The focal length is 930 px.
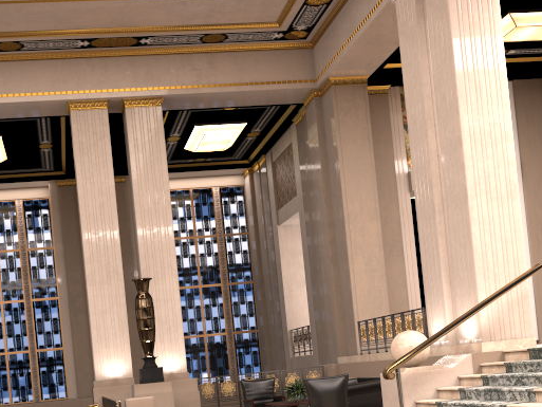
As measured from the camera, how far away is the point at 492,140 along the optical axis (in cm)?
1237

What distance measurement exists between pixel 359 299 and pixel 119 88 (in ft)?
19.7

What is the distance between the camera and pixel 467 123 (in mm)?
12338

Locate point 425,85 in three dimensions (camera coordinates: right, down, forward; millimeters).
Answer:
(2118, -1596, 13468)

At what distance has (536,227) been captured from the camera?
1941 centimetres

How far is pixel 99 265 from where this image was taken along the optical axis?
57.0 feet

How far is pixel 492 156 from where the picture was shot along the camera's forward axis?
12341 millimetres

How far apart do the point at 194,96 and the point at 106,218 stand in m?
2.94

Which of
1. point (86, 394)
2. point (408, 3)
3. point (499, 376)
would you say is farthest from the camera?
point (86, 394)

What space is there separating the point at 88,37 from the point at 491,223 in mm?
8562

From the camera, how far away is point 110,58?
17989 mm

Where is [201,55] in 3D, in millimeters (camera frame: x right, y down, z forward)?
(-1346, -2775, 18384)

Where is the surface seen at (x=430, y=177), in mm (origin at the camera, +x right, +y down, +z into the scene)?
(2203, -342, 13299)

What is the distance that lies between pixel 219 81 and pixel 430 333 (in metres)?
7.22

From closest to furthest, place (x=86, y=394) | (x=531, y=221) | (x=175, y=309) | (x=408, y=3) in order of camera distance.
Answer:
(x=408, y=3) < (x=175, y=309) < (x=531, y=221) < (x=86, y=394)

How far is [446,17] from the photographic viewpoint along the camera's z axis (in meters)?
12.6

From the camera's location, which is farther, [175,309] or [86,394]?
[86,394]

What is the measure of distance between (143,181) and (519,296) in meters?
8.22

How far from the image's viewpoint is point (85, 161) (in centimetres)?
1769

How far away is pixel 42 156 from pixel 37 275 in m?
3.62

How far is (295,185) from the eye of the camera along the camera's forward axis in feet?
70.8

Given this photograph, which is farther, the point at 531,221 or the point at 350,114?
the point at 531,221

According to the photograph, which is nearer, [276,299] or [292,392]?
[292,392]
